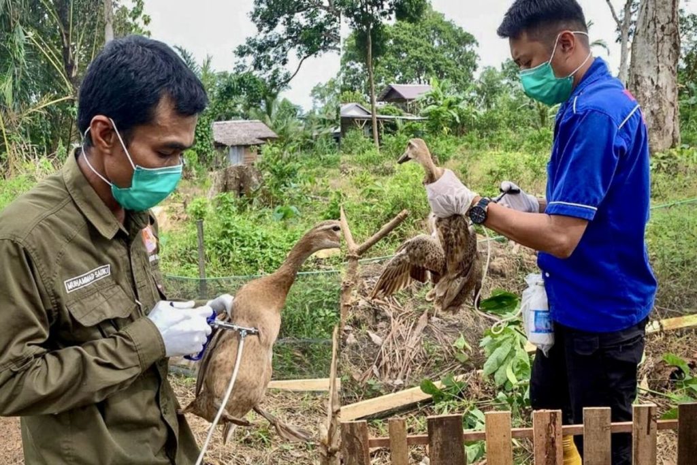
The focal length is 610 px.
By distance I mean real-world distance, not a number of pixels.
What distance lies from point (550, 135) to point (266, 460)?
5.74 ft

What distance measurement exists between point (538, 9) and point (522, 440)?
1.68 metres

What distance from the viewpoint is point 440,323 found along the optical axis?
2510mm

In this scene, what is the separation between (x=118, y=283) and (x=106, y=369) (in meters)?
0.24

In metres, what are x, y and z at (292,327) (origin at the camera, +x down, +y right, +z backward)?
(0.40, -0.24, -2.58)

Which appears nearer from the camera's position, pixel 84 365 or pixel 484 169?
pixel 84 365

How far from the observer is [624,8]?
2.42 meters

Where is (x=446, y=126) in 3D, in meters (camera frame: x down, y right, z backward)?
(-0.43, 0.40, -2.49)

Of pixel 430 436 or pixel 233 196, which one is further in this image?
pixel 233 196

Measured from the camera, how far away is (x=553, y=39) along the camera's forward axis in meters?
2.02

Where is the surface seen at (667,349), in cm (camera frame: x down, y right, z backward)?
(50, 136, -258)

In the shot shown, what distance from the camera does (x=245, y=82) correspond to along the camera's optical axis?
2600 millimetres

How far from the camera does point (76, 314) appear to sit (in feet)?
4.52

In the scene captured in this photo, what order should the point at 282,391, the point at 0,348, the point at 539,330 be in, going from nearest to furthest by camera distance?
the point at 0,348
the point at 539,330
the point at 282,391

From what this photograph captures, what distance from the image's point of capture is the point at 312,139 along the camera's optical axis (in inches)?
103

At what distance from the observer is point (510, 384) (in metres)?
2.47

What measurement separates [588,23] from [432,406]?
1619 mm

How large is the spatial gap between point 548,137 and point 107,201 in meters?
1.68

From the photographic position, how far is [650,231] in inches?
100

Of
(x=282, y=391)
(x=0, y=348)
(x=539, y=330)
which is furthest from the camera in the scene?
(x=282, y=391)

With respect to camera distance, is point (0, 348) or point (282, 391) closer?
point (0, 348)

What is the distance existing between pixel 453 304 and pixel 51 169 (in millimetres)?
2034

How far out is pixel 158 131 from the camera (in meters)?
1.48
